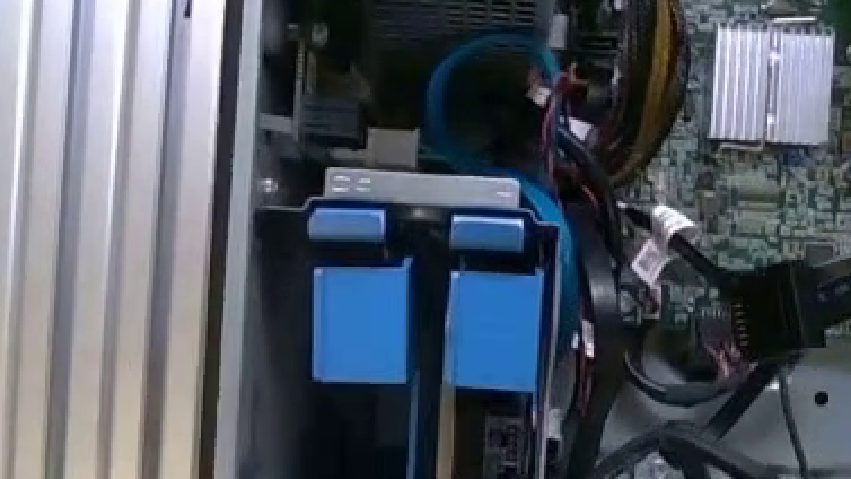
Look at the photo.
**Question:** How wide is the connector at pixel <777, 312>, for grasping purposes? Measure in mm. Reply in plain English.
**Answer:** The connector at pixel <777, 312> has a width of 13 millimetres.

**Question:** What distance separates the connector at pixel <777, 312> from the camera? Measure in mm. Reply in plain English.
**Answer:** The depth of the connector at pixel <777, 312> is 138 millimetres.

